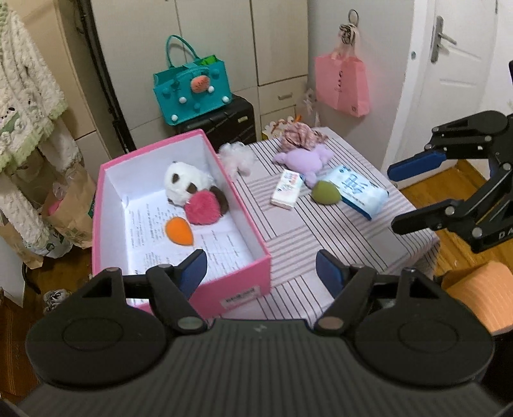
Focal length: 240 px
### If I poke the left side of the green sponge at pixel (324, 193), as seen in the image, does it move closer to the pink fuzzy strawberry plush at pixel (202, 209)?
no

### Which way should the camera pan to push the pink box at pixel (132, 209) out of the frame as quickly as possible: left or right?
right

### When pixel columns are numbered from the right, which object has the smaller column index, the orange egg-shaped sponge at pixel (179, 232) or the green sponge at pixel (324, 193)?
the green sponge

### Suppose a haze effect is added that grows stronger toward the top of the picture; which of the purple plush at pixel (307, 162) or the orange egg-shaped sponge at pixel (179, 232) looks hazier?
the purple plush

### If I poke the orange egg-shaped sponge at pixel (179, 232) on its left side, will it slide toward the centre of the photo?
yes

